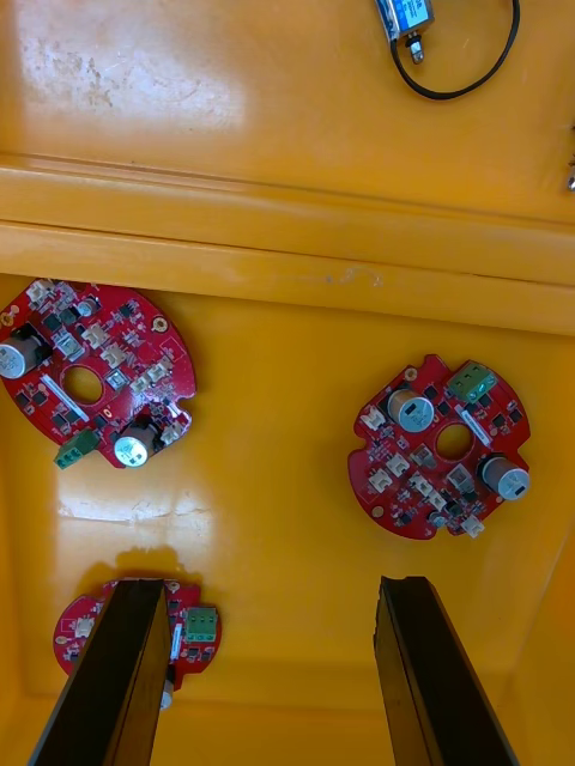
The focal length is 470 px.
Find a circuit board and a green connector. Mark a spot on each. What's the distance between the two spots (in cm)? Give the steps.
Circuit board: at (401, 482), depth ~ 22.4 cm
Green connector: at (86, 439), depth ~ 21.8 cm
Gap across the image ~ 14.9 cm
Depth gap = 22.4 - 21.8 = 0.6 cm
Total distance = sqrt(gap across the image**2 + depth gap**2) = sqrt(14.9**2 + 0.6**2) = 14.9 cm
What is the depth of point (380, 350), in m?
0.216
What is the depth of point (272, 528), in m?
0.248
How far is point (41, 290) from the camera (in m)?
0.194
